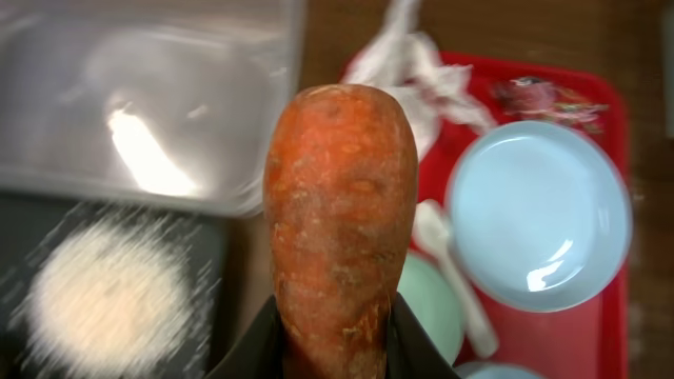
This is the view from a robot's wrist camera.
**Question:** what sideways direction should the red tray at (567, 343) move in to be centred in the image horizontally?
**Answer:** Left.

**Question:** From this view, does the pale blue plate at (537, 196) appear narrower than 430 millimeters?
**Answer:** Yes.

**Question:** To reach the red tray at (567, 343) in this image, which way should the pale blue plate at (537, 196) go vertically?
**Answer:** Down.

